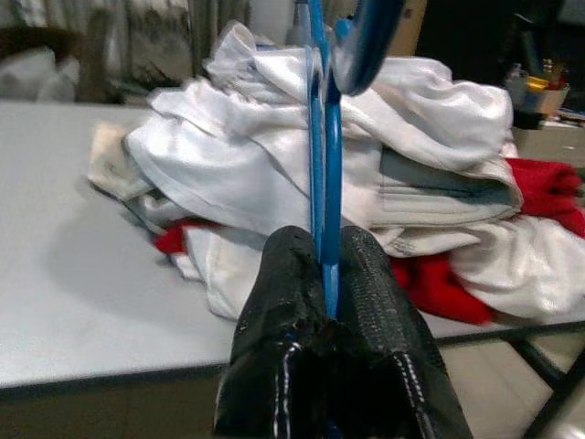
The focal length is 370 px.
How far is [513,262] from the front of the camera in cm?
28.8

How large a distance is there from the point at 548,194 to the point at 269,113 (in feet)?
0.796

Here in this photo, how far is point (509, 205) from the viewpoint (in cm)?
27.8

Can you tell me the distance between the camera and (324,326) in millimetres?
60

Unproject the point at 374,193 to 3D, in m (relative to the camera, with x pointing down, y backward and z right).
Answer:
(-0.018, -0.278, 0.063)

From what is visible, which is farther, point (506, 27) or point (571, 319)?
point (506, 27)

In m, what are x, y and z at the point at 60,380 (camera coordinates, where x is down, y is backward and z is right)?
(0.096, -0.220, -0.136)

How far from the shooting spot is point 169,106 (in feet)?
1.166

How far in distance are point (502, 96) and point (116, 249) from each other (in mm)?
347

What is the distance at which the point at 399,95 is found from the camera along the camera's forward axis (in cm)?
29.6

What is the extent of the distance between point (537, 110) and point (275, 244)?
4.378 ft

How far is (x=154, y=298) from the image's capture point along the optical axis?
282mm

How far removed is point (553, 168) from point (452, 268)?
117 mm

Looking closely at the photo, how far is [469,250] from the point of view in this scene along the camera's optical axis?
0.295 m

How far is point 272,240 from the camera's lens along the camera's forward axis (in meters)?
0.085

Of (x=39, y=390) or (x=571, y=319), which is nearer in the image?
(x=39, y=390)

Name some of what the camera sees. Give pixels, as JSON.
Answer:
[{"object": "blue plastic hanger", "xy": [324, 137]}]

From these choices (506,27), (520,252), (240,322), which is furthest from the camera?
(506,27)
